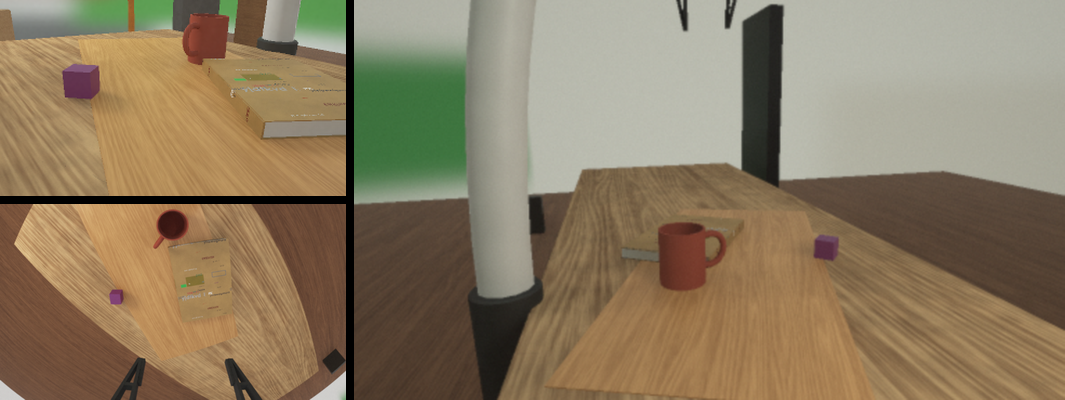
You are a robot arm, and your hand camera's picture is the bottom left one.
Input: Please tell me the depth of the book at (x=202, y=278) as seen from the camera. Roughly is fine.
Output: 46cm.
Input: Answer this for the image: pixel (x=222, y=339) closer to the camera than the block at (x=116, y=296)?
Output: No.
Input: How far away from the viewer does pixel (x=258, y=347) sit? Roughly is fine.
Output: 62cm.
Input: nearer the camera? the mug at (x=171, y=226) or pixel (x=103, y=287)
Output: The mug at (x=171, y=226).
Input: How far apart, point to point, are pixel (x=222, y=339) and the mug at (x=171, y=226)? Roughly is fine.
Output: 41cm.
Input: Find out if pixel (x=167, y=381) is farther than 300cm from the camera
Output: No.
